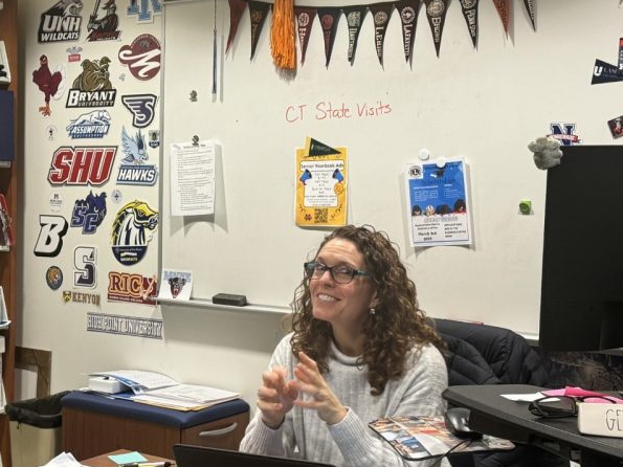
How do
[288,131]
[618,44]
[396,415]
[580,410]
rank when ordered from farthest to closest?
1. [288,131]
2. [618,44]
3. [396,415]
4. [580,410]

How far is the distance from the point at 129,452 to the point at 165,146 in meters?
1.86

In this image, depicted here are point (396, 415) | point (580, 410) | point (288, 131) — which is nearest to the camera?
point (580, 410)

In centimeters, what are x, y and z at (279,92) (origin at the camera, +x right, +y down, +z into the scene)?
(-12, -53, 383)

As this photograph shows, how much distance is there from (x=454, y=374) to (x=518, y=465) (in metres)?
0.33

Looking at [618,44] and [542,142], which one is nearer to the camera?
[542,142]

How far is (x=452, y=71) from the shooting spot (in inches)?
138

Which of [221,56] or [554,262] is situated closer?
[554,262]

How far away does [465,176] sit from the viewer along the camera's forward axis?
3471 millimetres

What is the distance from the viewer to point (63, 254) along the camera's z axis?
4.41 m

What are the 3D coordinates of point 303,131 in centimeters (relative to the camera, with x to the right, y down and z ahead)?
(-3, -38, 378)

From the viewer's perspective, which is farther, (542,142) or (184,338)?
(184,338)

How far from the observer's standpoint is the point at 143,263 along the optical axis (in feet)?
13.7

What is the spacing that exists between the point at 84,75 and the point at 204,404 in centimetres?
156

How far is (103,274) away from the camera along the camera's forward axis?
14.1 ft

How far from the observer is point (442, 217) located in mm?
3516

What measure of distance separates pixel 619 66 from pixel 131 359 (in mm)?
2239

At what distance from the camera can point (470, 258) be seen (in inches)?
137

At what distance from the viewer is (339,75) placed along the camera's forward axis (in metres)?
3.71

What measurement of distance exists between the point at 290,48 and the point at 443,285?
3.39 ft

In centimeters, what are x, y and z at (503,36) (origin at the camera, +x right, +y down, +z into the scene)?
(62, -65, 341)

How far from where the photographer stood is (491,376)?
2.52 metres

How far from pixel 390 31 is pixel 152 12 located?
42.4 inches
